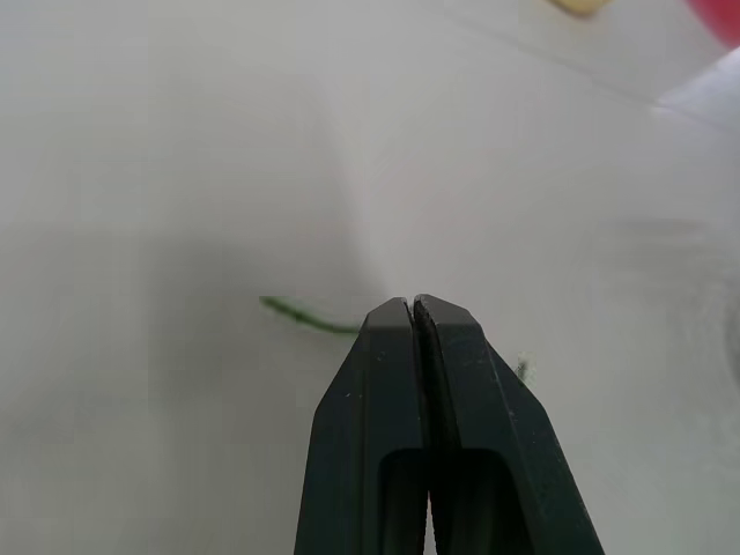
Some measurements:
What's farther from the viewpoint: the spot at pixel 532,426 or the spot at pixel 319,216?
The spot at pixel 319,216
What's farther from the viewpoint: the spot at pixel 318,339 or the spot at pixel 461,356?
The spot at pixel 318,339
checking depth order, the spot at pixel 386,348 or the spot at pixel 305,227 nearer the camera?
The spot at pixel 386,348
